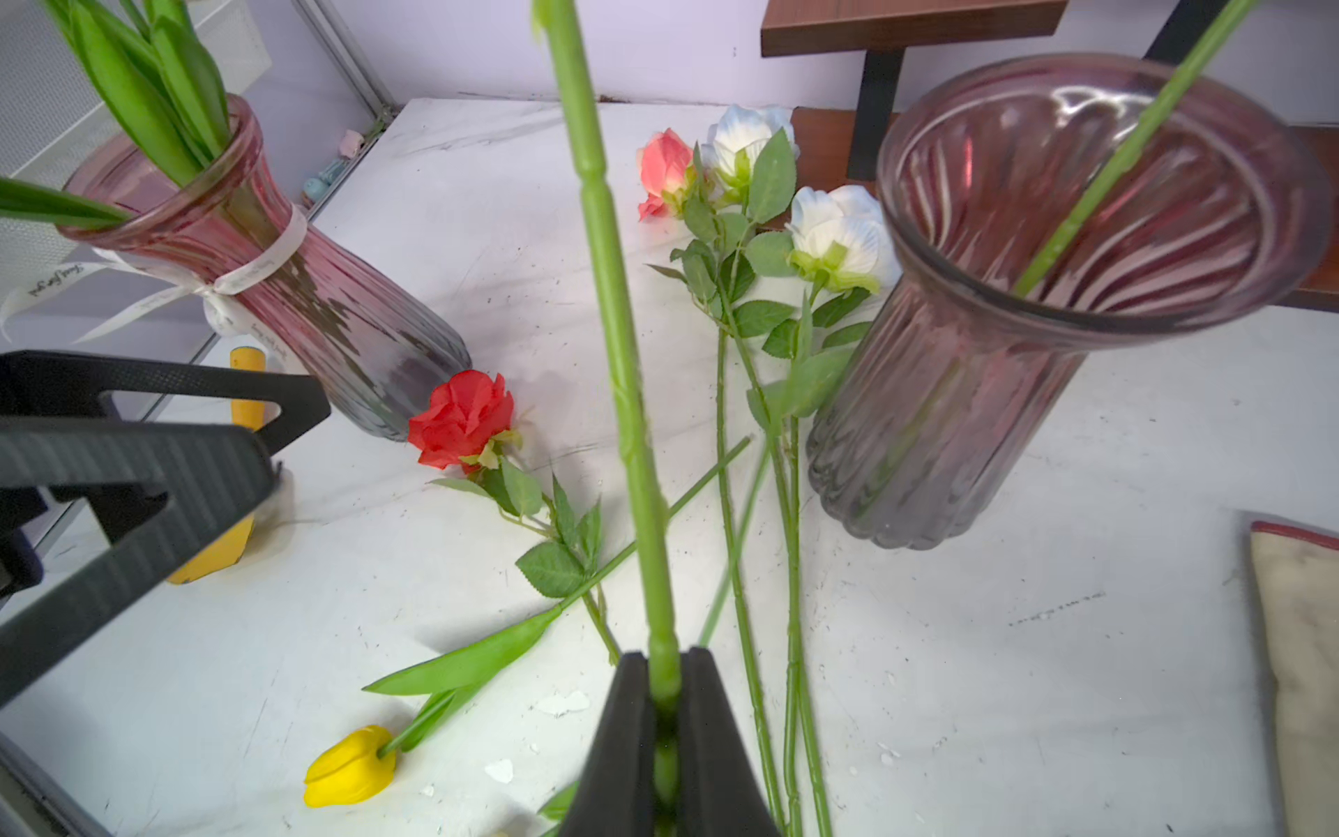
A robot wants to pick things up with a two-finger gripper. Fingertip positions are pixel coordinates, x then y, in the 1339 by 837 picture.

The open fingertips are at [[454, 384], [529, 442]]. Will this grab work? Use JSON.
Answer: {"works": true}

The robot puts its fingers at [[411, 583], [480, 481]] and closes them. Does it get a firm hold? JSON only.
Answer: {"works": false, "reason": "misses"}

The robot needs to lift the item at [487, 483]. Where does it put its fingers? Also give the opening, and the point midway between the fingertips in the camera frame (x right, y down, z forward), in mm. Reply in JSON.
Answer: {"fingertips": [[468, 496], [516, 381]], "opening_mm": 88, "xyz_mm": [-125, 18, 348]}

